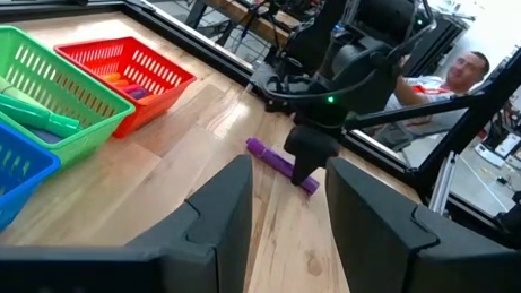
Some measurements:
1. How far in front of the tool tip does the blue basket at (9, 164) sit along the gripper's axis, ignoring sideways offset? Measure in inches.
Approx. 4.8 in
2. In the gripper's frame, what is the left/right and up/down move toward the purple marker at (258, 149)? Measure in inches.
Left by 0.7 in / down by 6.9 in
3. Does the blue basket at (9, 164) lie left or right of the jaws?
Left
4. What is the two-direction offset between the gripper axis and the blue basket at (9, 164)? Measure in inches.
Left by 7.1 in / down by 2.4 in
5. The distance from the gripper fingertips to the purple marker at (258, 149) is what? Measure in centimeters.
Approx. 41.7 cm
